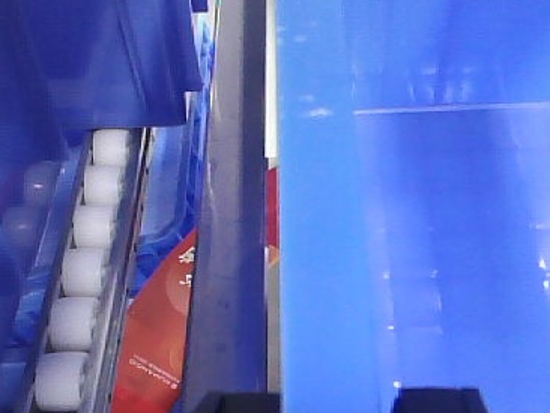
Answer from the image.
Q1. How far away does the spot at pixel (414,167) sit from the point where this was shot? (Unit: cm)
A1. About 34.2 centimeters.

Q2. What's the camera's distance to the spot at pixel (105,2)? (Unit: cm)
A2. About 43.5 centimeters.

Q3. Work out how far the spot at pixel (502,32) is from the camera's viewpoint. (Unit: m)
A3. About 0.310 meters.

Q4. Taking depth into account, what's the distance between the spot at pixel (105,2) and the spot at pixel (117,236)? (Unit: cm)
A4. About 13.7 centimeters.

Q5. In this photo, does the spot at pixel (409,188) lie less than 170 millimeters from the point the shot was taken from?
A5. No.

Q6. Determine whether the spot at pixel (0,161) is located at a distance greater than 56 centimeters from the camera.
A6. No.

